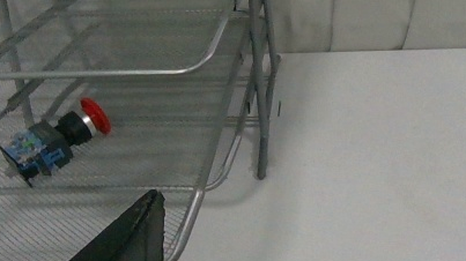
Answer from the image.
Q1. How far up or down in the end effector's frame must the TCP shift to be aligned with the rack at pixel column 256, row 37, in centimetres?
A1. 13 down

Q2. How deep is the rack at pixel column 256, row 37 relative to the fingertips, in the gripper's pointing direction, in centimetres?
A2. 38

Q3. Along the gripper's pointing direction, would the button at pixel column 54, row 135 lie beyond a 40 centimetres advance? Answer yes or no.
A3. no

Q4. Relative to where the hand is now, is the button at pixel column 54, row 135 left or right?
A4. left

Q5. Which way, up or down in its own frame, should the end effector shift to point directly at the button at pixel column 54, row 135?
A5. down

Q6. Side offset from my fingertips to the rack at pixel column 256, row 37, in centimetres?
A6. 5 to the left

